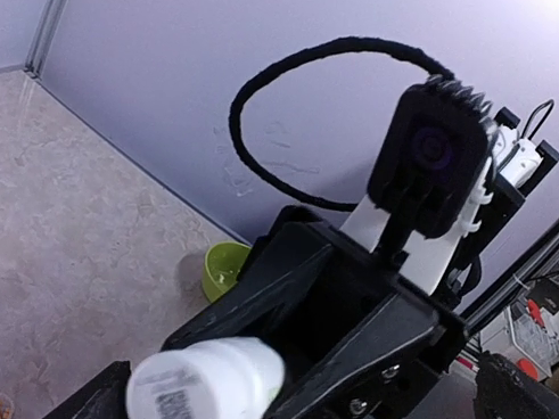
What margin of depth does the surface at (211, 2) have over the surface at (42, 270)? I need it in centimeters. No need to be exact. Use a full sentence.
The additional distance from the camera to the surface at (211, 2), beyond the surface at (42, 270), is 19 centimetres.
Give me the range from the camera to the surface at (147, 158). I need it in centimeters. No need to be exact. Use a full sentence.
The camera is separated from the surface at (147, 158) by 75 centimetres.
Please report the distance between the lens and the surface at (19, 7). I need it in centimeters. No need to be exact. Use a full sentence.
The surface at (19, 7) appears at a camera distance of 59 centimetres.
Tell which is farther away: the surface at (230, 346) or the surface at (157, 166). Use a full sentence.
Seen from the camera, of the surface at (230, 346) and the surface at (157, 166) the further one is the surface at (157, 166).
Work out how far the surface at (531, 323) is from the camera's viewpoint. I need it in centimeters. No need to be exact. Tell me briefly.
The depth of the surface at (531, 323) is 70 centimetres.
how far between the surface at (230, 346) and the surface at (157, 166)
I need it in centimeters. No need to be exact. Use a full sentence.
The 3D distance between the surface at (230, 346) and the surface at (157, 166) comes to 70 centimetres.
How much is the distance from the surface at (19, 7) to the surface at (42, 270)? I need it in centimeters. No need to be exact. Use a full sentence.
From the surface at (19, 7) to the surface at (42, 270) it is 53 centimetres.
